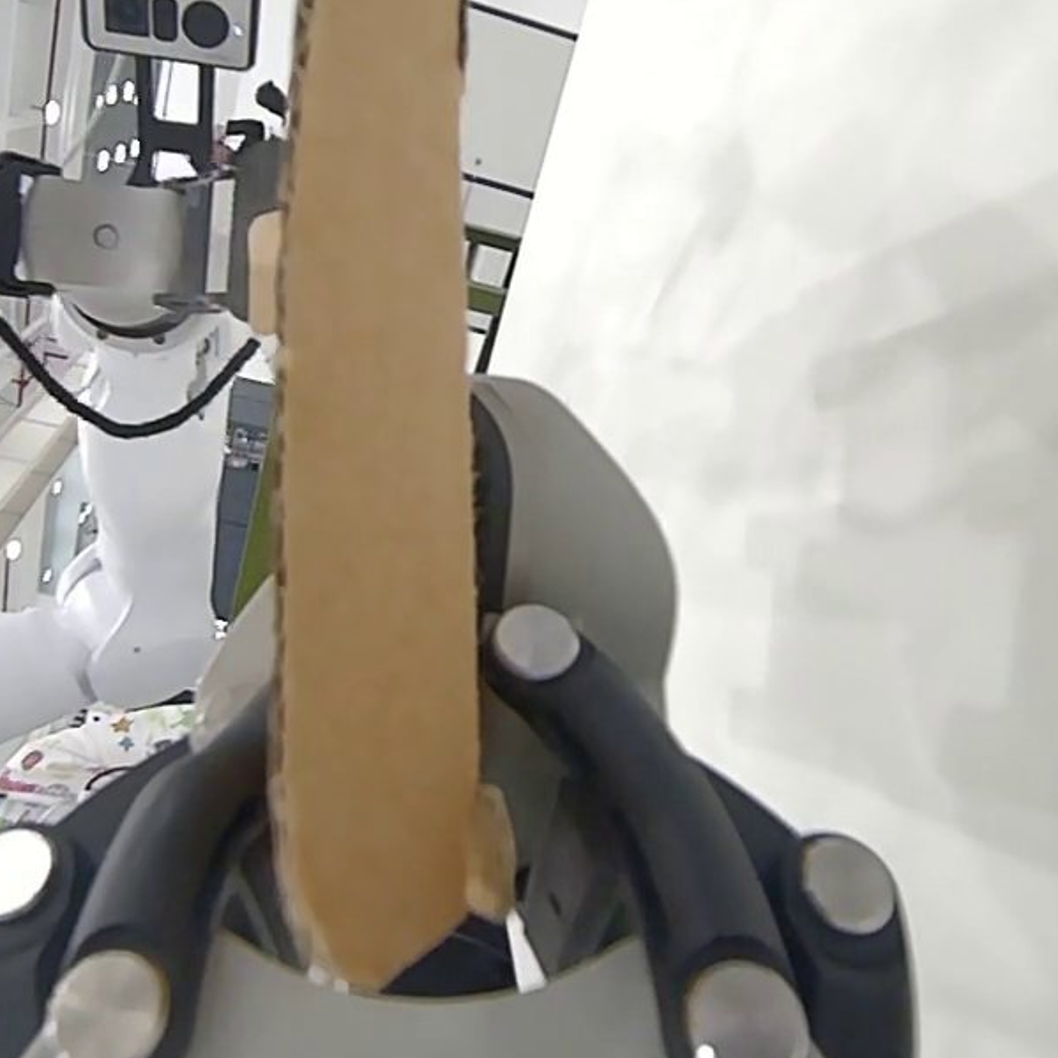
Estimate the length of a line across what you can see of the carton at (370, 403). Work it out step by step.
Physical span ~ 1.9 cm
Opposite edges: (278, 403), (470, 403)
Span in the image = 470 - 278 = 192 px
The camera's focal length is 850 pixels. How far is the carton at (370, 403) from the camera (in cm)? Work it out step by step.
Distance = focal length * physical span / span in the image = 850 * 1.9 / 192 = 8.4 cm
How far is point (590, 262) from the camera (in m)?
0.52
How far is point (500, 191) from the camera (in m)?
1.59
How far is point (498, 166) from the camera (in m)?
1.58
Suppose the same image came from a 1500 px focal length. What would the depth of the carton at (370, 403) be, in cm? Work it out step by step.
Distance = focal length * physical span / span in the image = 1500 * 1.9 / 192 = 14.8 cm
